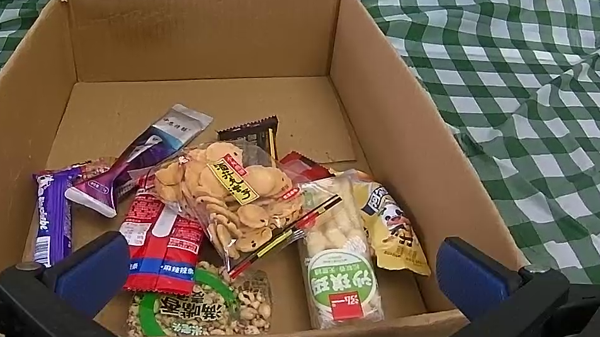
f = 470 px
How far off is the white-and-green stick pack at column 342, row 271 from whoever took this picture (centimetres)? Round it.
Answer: 26 cm.
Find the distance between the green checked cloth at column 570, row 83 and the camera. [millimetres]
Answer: 573 mm.
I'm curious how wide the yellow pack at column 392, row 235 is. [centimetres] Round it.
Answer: 3 cm.
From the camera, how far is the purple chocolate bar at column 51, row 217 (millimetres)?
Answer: 282 mm.
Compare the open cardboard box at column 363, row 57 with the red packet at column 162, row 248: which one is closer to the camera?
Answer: The red packet.
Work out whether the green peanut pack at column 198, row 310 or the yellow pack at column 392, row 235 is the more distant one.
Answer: The yellow pack.
